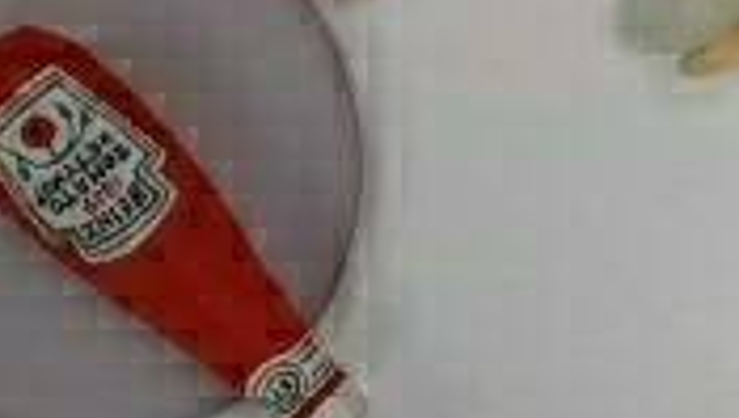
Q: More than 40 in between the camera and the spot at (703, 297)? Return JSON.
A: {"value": false}
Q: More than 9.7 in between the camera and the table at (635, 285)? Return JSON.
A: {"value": true}
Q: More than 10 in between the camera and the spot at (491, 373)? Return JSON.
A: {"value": true}
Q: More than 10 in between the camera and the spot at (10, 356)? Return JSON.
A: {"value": true}
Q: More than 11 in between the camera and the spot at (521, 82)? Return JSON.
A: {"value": true}
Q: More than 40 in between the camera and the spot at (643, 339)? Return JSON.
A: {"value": false}
